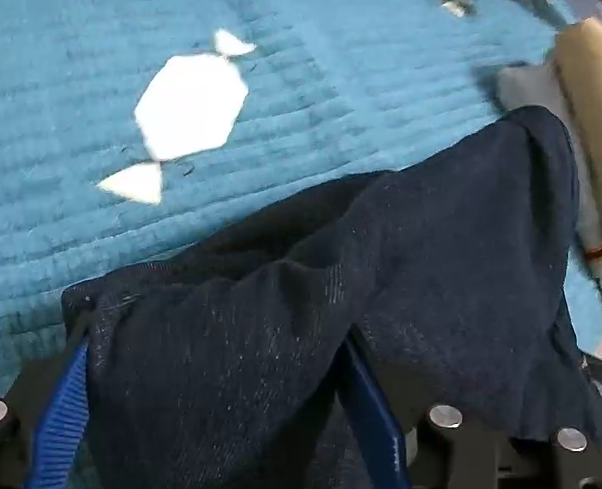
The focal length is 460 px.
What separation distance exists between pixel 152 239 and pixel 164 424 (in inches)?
6.09

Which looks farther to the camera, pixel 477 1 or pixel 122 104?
pixel 477 1

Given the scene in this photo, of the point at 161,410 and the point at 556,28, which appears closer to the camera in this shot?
the point at 161,410

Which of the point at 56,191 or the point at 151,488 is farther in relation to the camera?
the point at 56,191

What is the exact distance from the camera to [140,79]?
0.274 metres

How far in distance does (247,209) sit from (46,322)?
0.442 feet

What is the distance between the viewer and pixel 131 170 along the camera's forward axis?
0.251m

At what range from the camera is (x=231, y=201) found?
274mm

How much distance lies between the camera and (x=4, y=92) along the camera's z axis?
22.6 cm

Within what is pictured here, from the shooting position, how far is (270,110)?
1.032 feet

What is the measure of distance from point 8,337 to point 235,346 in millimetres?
149

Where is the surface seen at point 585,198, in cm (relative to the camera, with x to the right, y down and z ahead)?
(31.7, -4.2, 43.5)

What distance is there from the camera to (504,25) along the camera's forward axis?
59.8cm

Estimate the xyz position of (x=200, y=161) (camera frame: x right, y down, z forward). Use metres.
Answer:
(-0.061, -0.051, 0.274)

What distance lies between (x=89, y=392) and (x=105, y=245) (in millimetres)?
143

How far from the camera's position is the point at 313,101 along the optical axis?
1.104ft

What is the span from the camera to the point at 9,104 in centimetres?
22.5

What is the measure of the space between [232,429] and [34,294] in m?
0.150

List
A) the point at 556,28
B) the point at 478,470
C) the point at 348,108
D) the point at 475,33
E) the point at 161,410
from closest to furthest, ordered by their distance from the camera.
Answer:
the point at 478,470 → the point at 161,410 → the point at 348,108 → the point at 475,33 → the point at 556,28

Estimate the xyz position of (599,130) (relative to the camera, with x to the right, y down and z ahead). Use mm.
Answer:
(322, -109, 403)

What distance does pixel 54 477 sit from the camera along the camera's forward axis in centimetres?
6.6

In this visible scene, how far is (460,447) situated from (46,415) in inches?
2.85

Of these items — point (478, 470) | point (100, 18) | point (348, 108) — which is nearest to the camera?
point (478, 470)
